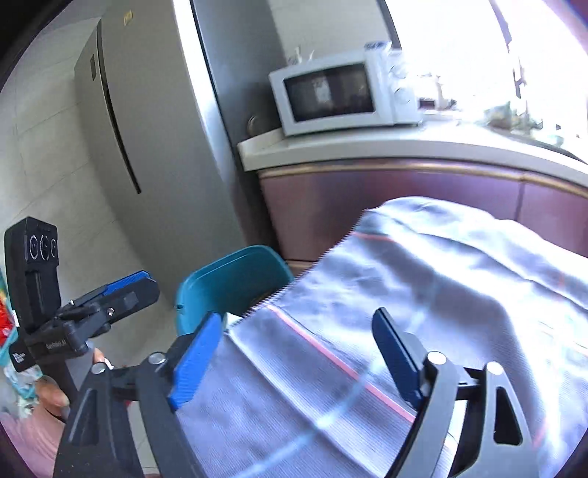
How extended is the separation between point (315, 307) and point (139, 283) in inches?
6.21

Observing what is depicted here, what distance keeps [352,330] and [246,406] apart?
11.1cm

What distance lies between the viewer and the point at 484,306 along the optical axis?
149 mm

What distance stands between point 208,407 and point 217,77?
726mm

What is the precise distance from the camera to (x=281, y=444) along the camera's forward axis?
11.9 centimetres

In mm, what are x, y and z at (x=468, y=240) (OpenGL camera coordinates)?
(210, 17, -216)

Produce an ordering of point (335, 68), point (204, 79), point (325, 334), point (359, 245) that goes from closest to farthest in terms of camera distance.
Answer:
point (325, 334)
point (359, 245)
point (204, 79)
point (335, 68)

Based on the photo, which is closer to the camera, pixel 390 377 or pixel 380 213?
pixel 390 377

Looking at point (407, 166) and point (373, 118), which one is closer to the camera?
point (407, 166)

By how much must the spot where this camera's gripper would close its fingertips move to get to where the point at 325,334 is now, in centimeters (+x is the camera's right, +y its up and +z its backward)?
(2.4, -3.2, -5.6)

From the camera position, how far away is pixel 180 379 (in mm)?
63

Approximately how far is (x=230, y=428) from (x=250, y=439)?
0.02 meters

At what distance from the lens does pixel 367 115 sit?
559 millimetres

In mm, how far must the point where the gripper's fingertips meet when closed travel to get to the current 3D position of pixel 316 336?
67

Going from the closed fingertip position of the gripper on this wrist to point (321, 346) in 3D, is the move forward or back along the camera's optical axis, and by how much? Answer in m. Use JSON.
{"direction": "forward", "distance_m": 0.047}

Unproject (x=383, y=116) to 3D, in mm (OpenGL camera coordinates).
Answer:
(256, 407, -540)

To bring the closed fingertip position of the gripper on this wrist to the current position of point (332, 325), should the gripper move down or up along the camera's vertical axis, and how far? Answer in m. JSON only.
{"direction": "down", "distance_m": 0.026}

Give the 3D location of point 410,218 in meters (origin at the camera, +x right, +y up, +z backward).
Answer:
(0.161, 0.051, -0.288)

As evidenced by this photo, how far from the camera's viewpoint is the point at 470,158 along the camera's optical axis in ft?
1.19

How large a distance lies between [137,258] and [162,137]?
35.85 inches

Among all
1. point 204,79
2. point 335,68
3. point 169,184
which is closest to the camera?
point 204,79

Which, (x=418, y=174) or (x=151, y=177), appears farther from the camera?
(x=151, y=177)

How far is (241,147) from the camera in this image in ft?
1.91

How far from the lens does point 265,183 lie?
24.84 inches

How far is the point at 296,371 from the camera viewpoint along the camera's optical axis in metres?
0.17

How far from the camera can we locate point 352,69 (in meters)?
0.48

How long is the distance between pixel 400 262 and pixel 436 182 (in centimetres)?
34.6
